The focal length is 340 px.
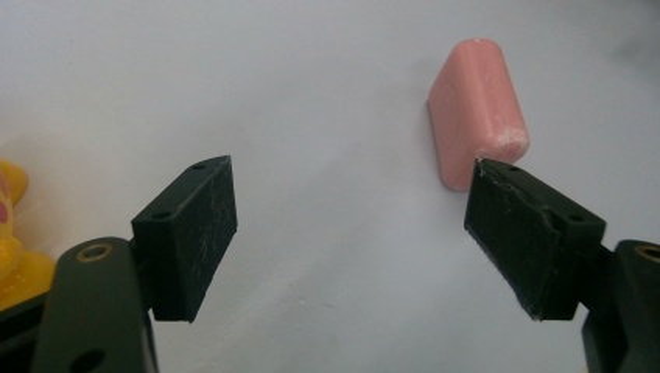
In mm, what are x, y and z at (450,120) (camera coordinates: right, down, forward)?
(71, -38, 194)

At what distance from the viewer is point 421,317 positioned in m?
0.174

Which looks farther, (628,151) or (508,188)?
(628,151)

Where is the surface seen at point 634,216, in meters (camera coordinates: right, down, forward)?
(0.192, 0.019, 0.210)

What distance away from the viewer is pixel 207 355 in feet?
0.522

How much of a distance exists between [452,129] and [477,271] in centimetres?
8.1

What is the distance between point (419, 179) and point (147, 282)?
6.61 inches

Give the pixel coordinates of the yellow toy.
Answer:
(13,240)

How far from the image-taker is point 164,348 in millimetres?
159

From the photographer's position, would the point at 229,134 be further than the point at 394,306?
Yes

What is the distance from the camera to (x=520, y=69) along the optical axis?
25.6cm

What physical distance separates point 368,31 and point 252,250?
0.187 m

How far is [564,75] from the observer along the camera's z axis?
0.842 feet

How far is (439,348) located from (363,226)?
0.073 meters

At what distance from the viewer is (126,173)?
19.7cm

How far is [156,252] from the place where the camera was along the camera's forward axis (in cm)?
7.1

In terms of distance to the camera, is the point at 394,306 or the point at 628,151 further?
the point at 628,151

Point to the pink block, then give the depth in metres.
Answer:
[475, 112], 0.173 metres

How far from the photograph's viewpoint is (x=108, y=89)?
0.222 meters
